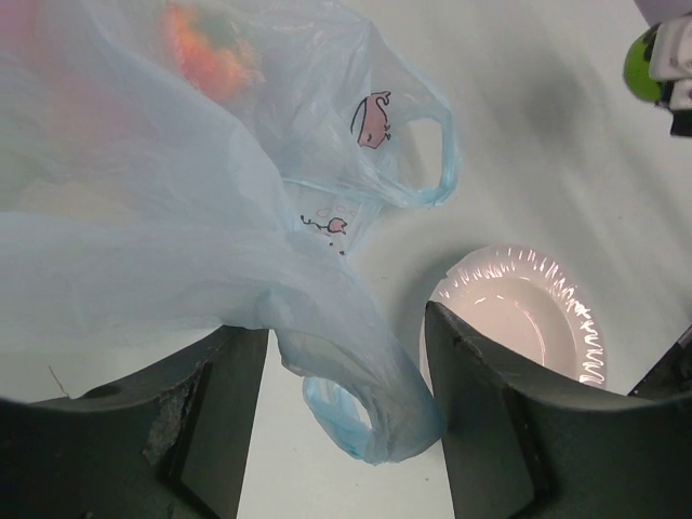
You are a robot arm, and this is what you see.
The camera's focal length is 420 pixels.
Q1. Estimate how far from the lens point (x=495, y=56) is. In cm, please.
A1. roughly 50.5 centimetres

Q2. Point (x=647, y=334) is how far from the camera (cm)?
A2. roughly 49.2 centimetres

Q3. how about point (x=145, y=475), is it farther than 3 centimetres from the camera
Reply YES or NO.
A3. YES

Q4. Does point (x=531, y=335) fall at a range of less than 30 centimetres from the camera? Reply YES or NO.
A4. NO

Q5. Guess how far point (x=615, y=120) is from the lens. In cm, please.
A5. roughly 55.7 centimetres

